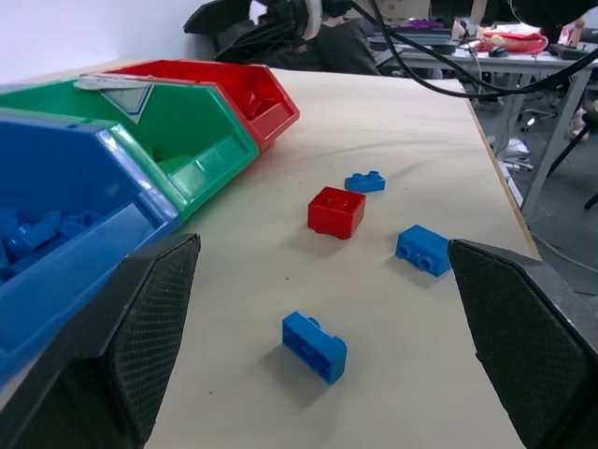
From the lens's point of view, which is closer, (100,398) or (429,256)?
(100,398)

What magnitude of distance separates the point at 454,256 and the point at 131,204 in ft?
0.554

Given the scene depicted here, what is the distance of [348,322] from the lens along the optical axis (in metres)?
0.189

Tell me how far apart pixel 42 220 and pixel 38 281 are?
0.110m

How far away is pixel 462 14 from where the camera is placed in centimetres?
32.4

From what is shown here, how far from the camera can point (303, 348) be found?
0.544ft

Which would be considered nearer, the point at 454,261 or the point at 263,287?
the point at 454,261

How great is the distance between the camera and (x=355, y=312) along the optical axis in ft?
0.639

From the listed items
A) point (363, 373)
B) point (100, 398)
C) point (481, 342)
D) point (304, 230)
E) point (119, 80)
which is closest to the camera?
point (100, 398)

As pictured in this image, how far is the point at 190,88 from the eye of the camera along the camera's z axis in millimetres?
304

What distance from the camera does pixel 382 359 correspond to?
16.9 centimetres

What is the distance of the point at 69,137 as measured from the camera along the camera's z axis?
20.8 cm

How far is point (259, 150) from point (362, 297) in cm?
17.1

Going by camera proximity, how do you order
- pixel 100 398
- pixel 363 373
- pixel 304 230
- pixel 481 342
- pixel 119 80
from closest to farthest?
pixel 100 398 → pixel 481 342 → pixel 363 373 → pixel 304 230 → pixel 119 80

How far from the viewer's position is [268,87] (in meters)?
0.398

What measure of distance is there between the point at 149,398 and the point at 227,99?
0.283 meters

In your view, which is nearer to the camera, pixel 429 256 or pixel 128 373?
pixel 128 373

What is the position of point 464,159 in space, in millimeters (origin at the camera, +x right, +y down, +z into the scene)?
(173, -69, 376)

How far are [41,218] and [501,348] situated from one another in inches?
10.53

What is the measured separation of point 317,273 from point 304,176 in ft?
0.454

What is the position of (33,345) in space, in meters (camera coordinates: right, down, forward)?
(-0.099, 0.045, 0.136)

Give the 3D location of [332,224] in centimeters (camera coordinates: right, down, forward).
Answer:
(2.4, -0.1, 25.4)

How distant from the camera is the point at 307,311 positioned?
0.196 m
